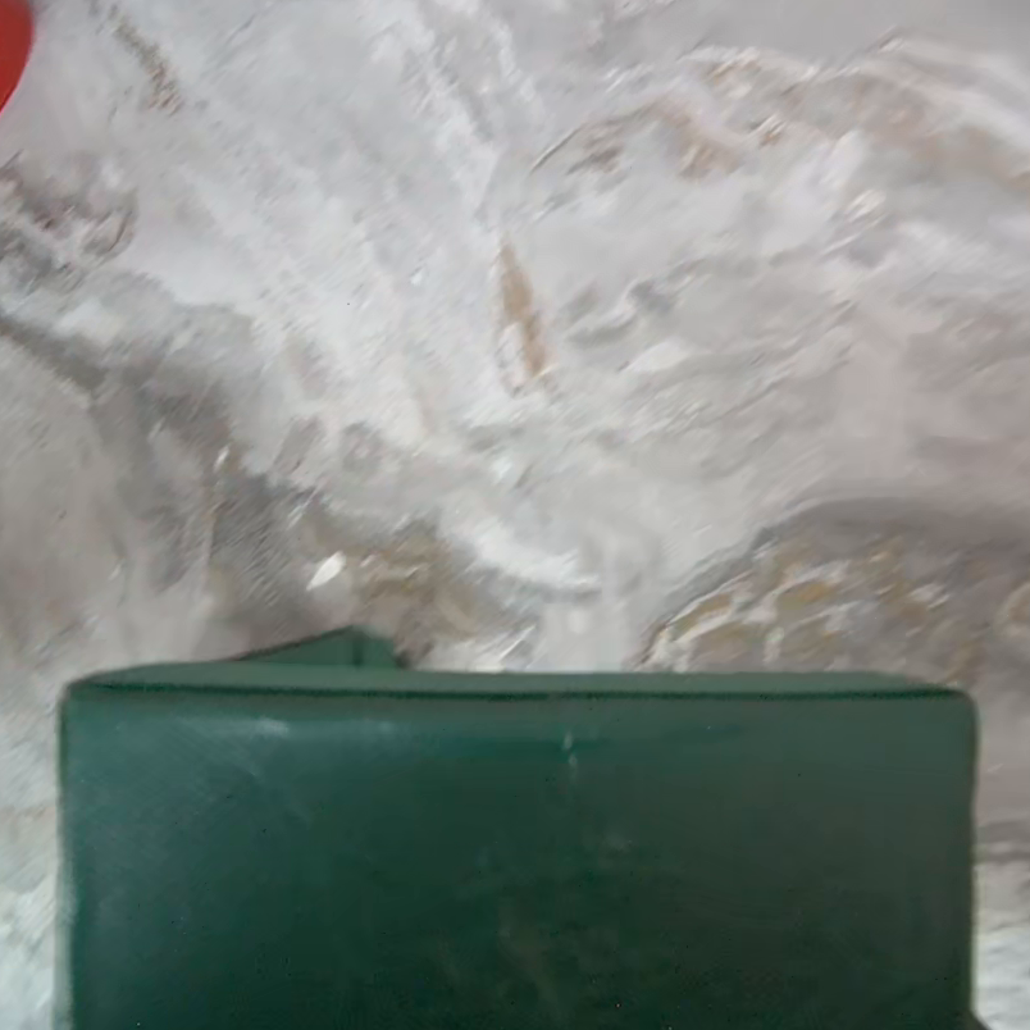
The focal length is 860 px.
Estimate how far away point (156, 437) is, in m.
0.31
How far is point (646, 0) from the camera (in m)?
0.28
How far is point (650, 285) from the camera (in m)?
0.25
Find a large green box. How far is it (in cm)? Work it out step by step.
Position in the image: (514, 1005)
Endpoints: (64, 979), (966, 979)
Apparent size = 966 - 64 = 902 px
Physical size ≈ 7.6 cm
Depth = focal length · physical size / apparent size = 860 · 7.6 / 902 = 7.2 cm
